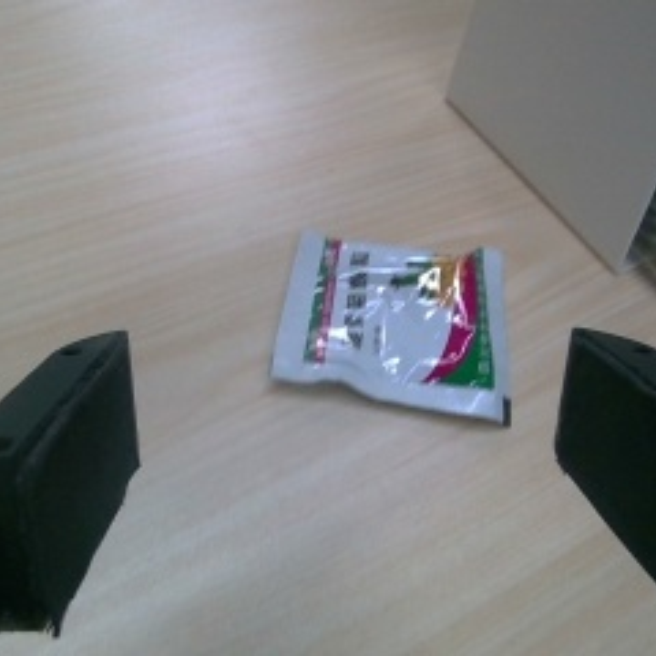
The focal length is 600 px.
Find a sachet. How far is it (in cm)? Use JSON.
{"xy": [389, 321], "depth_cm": 21.0}
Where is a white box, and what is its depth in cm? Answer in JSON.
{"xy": [586, 110], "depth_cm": 22.4}
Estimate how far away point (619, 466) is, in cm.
8.4
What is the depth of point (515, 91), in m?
0.252
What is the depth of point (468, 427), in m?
0.195
